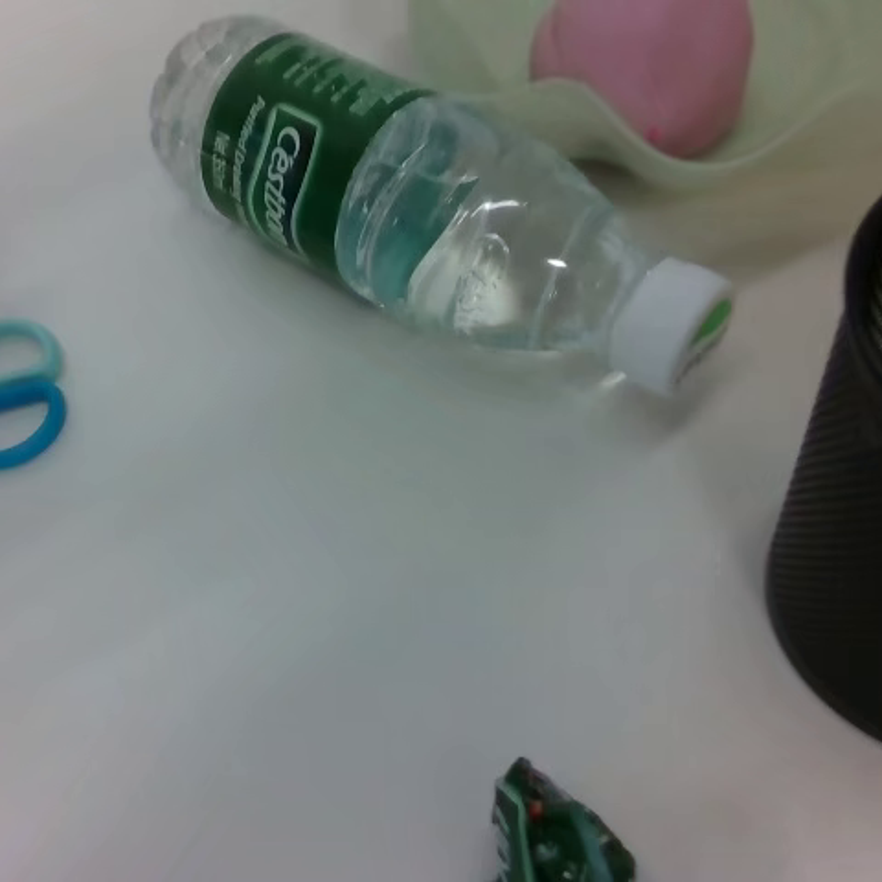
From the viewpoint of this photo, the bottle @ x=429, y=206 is 29 cm away.
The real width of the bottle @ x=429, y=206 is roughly 6 cm.
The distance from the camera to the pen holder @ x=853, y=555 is 21 cm.
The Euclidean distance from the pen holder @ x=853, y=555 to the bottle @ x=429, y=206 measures 13 cm.
